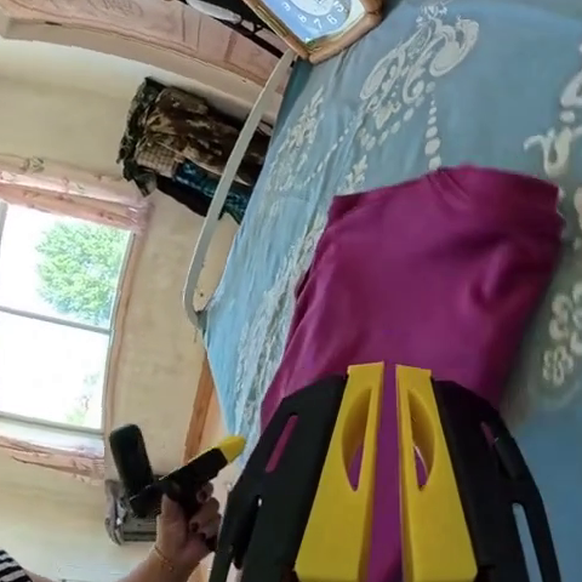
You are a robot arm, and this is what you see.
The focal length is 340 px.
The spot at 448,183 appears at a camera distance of 0.23 m.
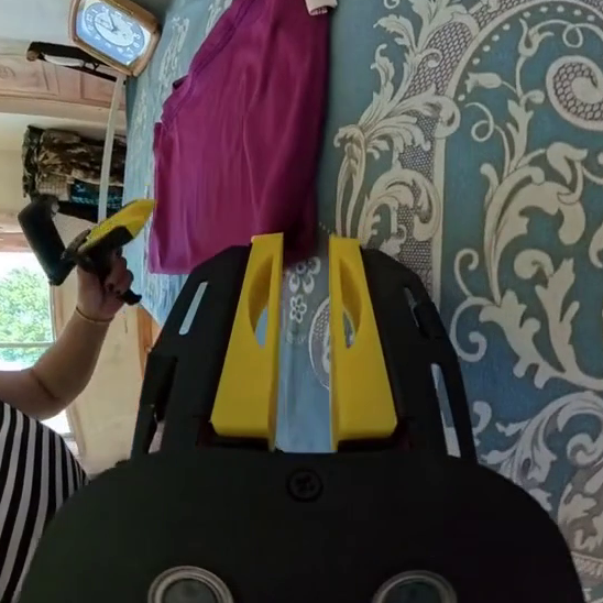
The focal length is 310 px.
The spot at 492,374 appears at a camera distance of 0.13 m.
